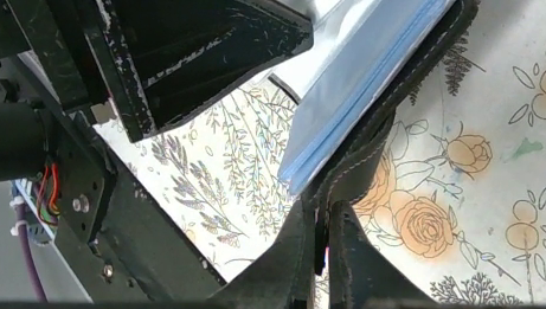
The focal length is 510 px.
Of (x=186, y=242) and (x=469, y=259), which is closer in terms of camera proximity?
(x=469, y=259)

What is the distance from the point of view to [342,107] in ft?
0.57

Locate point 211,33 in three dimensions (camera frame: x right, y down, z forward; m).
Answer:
(-0.022, -0.045, 0.194)

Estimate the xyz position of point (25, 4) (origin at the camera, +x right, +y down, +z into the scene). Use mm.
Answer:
(-72, -44, 157)

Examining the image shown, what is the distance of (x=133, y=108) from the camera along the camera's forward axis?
0.597 ft

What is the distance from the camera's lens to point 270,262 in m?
0.10

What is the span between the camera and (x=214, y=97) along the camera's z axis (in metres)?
0.20

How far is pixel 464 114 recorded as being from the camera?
204 mm

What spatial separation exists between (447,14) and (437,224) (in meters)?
0.10

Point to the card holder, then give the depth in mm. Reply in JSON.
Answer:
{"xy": [374, 12], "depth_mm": 195}

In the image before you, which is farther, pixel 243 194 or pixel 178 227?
pixel 178 227

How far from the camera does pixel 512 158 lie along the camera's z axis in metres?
0.19

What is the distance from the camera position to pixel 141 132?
0.19 meters

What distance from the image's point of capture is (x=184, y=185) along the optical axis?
33.6 centimetres

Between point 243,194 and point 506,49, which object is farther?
point 243,194

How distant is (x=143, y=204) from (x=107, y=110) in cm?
18.7

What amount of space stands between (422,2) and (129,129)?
109 mm
